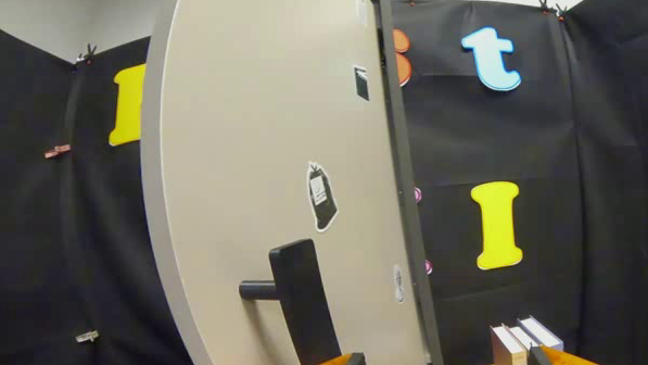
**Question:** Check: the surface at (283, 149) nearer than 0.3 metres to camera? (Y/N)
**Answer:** Y

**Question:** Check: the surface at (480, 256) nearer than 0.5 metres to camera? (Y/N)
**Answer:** N

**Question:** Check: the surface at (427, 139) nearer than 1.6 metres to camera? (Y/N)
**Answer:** Y

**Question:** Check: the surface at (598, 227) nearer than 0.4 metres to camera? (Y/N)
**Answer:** N

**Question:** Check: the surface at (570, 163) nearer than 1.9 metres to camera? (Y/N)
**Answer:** Y

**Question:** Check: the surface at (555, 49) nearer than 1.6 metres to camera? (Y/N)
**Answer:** Y

